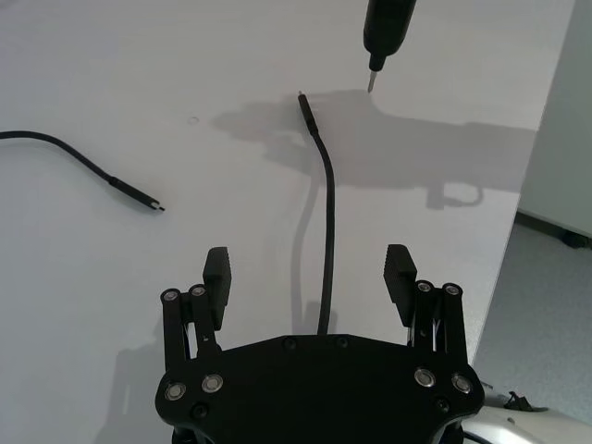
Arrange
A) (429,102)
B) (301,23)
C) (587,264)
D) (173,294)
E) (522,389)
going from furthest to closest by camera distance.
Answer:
1. (587,264)
2. (522,389)
3. (301,23)
4. (429,102)
5. (173,294)

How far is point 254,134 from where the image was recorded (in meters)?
0.306

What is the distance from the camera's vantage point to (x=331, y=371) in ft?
0.340

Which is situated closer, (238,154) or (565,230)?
(238,154)

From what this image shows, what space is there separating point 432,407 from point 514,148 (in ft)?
0.986

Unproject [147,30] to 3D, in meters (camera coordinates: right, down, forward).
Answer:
(-0.159, -0.208, 0.388)

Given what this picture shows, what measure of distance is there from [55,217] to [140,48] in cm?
20.8

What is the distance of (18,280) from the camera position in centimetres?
22.5

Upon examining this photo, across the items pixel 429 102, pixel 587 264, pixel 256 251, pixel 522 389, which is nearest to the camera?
pixel 256 251

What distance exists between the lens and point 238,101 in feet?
1.078

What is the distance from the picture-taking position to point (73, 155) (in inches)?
10.82

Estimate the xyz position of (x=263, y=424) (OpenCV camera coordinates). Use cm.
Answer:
(-0.8, 5.0, 9.0)

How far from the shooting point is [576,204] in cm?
101.5

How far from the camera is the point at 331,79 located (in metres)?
0.356

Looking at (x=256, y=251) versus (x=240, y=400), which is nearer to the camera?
(x=240, y=400)

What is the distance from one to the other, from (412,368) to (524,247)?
1.278 metres

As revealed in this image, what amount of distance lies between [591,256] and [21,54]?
59.58 inches

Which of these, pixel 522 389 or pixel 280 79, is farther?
pixel 522 389

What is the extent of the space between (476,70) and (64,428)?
0.455 metres

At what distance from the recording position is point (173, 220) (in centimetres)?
25.3

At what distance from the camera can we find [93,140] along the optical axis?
0.950ft

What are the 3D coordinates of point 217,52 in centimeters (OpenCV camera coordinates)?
(-7.9, -17.6, 37.1)

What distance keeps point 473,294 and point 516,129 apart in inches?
7.39
